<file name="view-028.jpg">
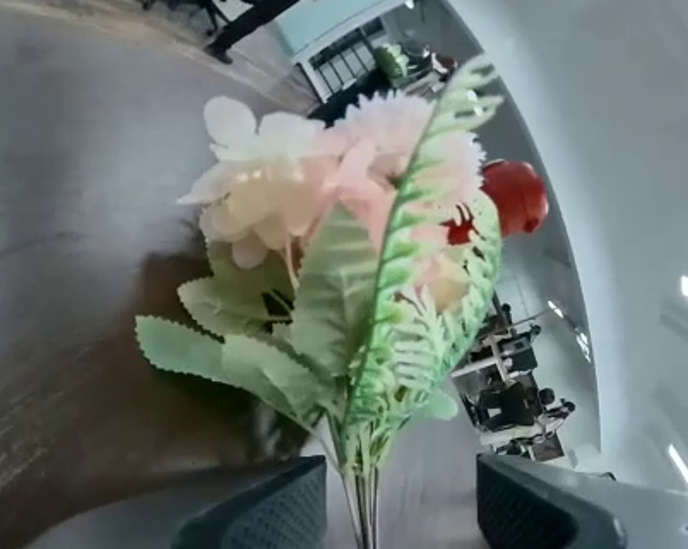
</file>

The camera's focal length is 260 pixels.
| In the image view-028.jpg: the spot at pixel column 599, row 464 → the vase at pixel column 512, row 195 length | 19 ft |
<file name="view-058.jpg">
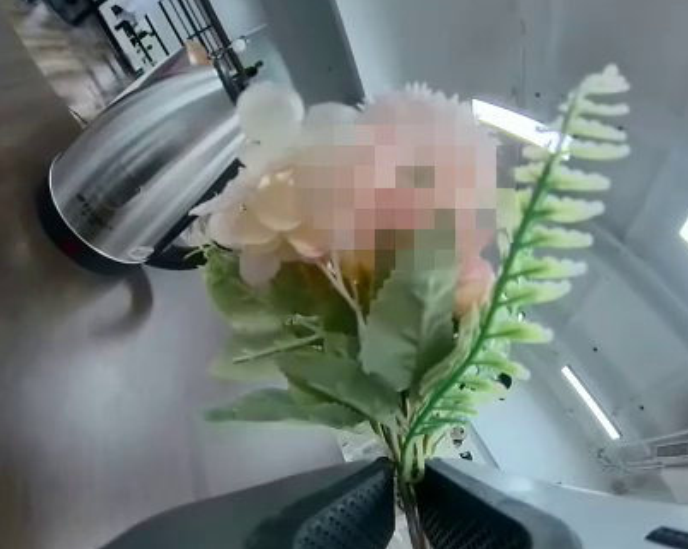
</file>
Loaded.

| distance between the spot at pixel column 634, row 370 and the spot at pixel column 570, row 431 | 6 ft |
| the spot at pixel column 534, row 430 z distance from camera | 9 ft |
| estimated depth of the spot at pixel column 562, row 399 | 10 ft |
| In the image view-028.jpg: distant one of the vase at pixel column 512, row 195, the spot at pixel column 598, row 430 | The spot at pixel column 598, row 430 |
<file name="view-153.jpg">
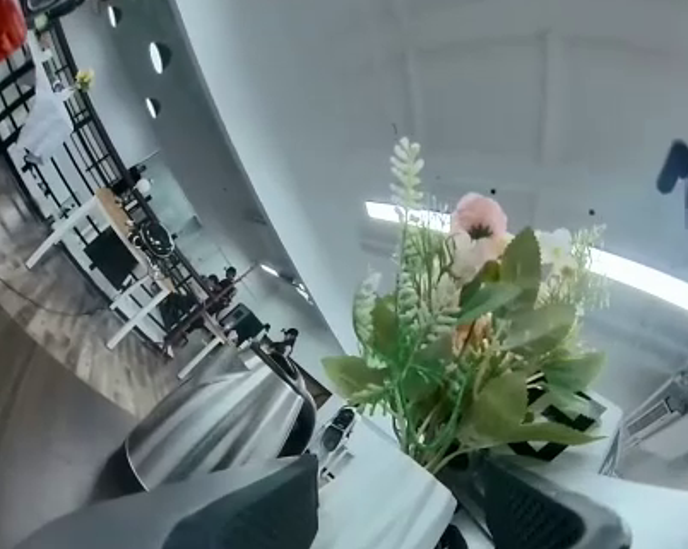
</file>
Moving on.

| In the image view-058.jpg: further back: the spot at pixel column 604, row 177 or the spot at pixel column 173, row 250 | The spot at pixel column 604, row 177 |
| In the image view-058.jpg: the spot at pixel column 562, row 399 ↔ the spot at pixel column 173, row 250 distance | 16 ft |
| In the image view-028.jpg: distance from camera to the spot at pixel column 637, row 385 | 7 ft |
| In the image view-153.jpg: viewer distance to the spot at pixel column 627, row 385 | 6 ft |
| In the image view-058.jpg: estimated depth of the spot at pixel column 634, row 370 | 5 ft |
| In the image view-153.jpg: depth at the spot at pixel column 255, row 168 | 10 ft |
